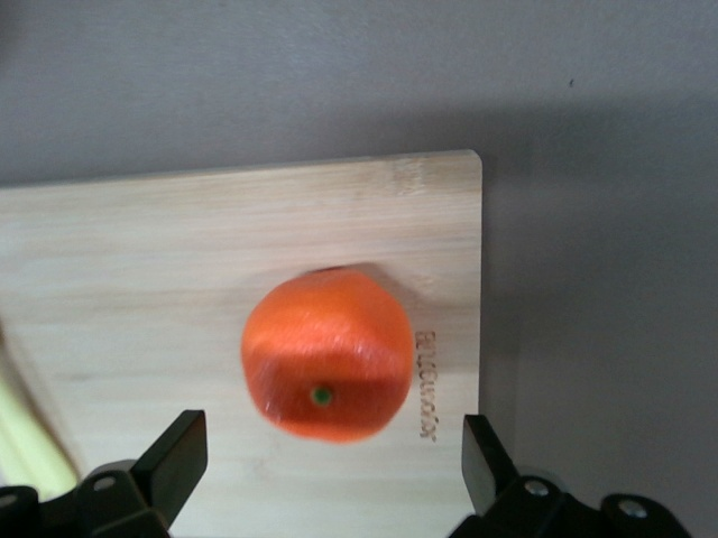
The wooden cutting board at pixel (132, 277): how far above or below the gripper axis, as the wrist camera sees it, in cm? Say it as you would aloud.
Up: six centimetres.
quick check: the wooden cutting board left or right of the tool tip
Left.
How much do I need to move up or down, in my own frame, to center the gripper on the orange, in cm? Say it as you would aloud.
Up: four centimetres.
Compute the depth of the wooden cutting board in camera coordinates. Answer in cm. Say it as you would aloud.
Twenty-two centimetres.
